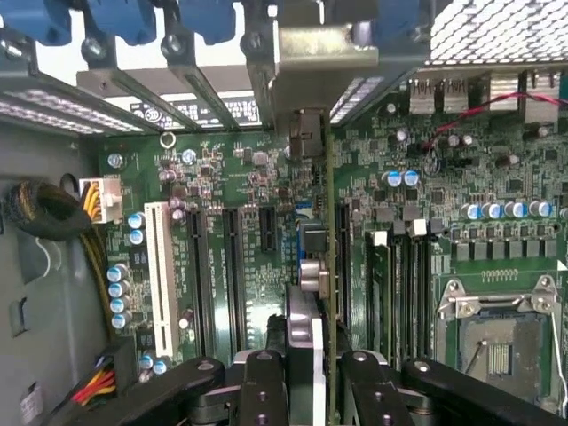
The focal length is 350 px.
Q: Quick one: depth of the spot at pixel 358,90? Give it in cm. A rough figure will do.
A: about 12 centimetres
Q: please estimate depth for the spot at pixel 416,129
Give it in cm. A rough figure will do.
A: about 20 centimetres
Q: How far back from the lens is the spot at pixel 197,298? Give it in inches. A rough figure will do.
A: about 8 inches
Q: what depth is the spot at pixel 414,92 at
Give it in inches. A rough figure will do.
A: about 7 inches
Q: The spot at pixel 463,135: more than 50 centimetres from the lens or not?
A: nope
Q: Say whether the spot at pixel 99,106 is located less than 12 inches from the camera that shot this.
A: yep
